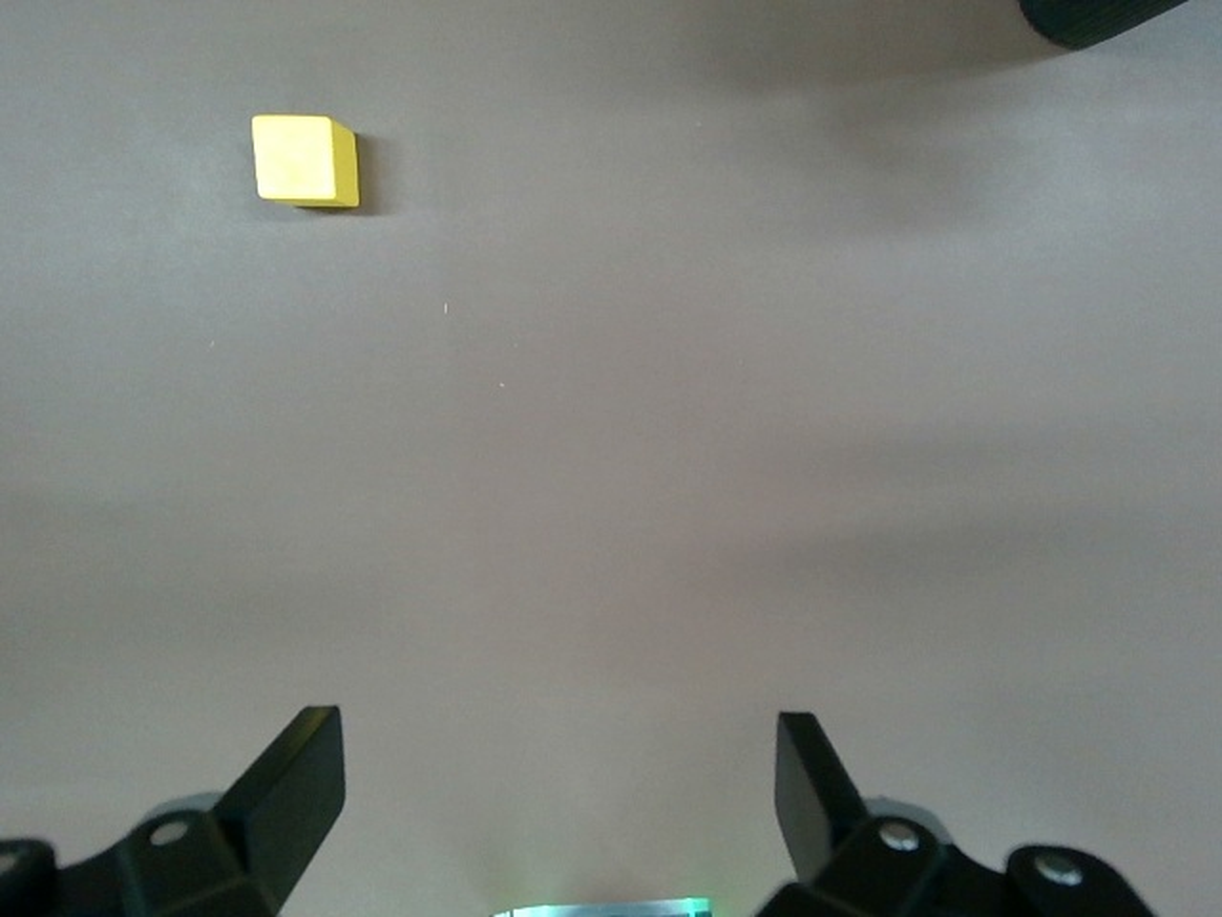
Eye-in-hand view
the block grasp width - 6.4 centimeters
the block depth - 46.0 centimeters
